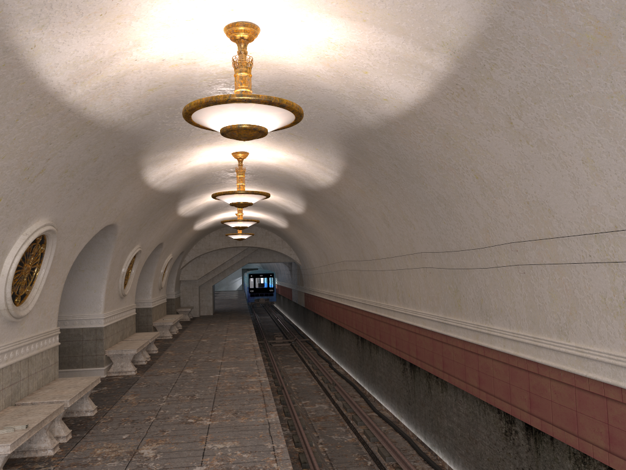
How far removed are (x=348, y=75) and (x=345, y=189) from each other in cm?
441

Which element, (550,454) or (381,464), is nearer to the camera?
(550,454)

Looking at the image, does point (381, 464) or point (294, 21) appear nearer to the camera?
point (294, 21)

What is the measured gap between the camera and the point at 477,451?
23.3 ft

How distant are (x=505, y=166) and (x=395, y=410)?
7.18 meters

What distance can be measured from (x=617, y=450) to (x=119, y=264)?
9.60 meters

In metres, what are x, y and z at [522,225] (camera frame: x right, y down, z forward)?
(2.01, -0.09, 5.18)

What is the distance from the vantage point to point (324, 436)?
33.3 ft

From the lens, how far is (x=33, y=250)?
6.40 metres

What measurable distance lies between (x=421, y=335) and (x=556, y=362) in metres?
3.87

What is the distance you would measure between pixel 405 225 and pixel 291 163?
2.56m

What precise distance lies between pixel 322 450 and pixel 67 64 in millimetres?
7451

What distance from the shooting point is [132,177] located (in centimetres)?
816

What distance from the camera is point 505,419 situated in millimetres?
6309

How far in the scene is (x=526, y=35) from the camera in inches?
137

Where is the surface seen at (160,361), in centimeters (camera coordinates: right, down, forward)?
(-346, 286, 1230)

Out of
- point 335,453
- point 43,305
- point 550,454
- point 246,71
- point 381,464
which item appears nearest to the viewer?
point 246,71

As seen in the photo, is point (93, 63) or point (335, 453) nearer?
point (93, 63)

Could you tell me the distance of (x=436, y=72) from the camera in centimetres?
451

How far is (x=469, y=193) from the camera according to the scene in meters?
5.86

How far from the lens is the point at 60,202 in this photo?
6550mm

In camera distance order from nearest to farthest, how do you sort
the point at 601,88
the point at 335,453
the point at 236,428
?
the point at 601,88 → the point at 236,428 → the point at 335,453

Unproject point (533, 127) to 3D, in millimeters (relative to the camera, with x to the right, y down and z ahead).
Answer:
(1709, -832, 4203)
